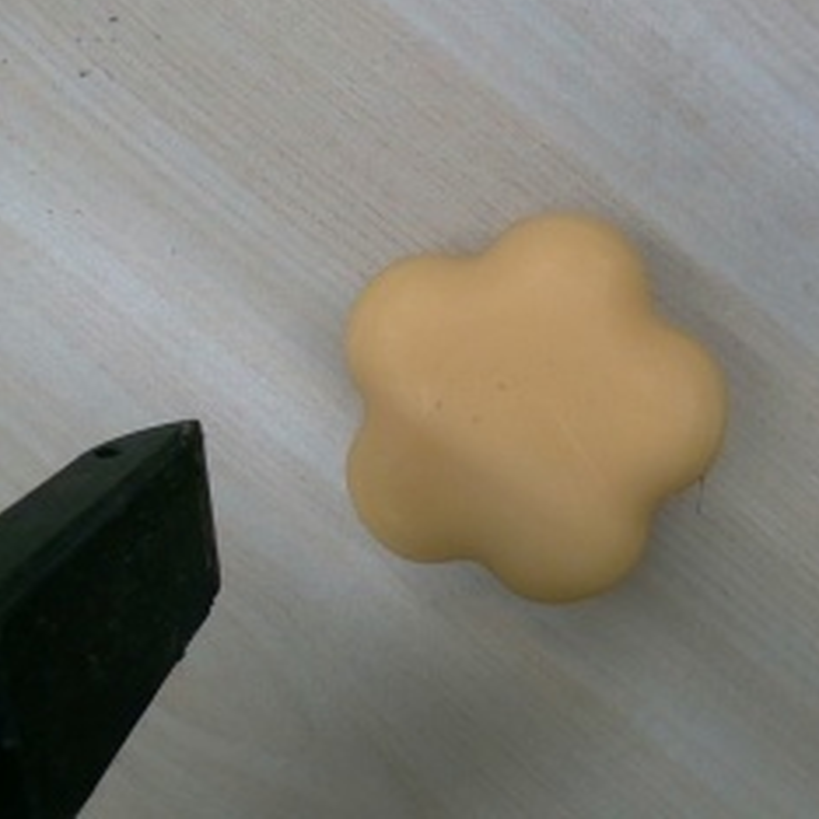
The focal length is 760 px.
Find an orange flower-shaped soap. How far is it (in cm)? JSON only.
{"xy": [544, 393], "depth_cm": 11.8}
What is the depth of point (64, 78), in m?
0.15
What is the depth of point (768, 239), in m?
0.15
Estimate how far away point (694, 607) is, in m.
0.15
